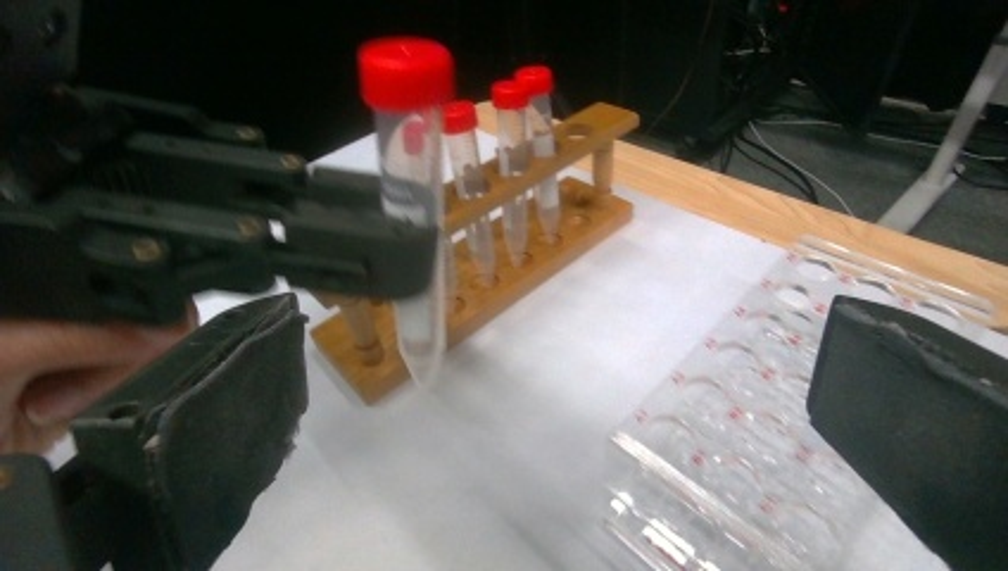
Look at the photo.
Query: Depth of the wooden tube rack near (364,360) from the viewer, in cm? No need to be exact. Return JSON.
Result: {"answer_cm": 29}
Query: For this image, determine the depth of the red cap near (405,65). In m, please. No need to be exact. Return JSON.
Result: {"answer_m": 0.11}
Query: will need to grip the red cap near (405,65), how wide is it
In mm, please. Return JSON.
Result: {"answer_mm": 21}
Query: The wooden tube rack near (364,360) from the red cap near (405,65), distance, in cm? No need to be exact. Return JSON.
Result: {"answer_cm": 21}
